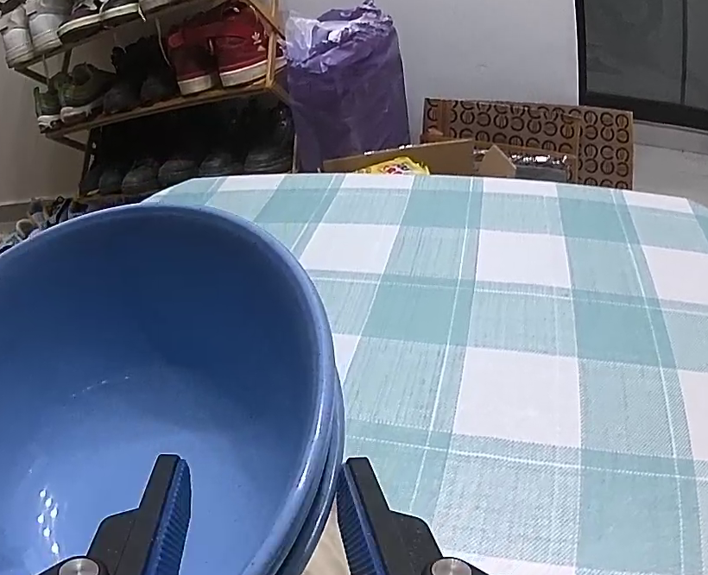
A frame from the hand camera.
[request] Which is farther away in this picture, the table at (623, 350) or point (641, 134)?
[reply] The more distant is point (641, 134).
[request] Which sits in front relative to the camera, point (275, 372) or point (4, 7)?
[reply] point (275, 372)
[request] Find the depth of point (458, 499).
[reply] It's 10.1 inches away.
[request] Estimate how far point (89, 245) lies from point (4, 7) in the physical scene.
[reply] I'd say 51.3 inches.
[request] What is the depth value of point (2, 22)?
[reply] That's 37.5 inches.
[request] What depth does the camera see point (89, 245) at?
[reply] 7.2 inches from the camera.
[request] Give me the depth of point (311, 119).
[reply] That's 38.2 inches.
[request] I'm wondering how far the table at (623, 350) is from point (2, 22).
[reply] My estimate is 54.0 inches.
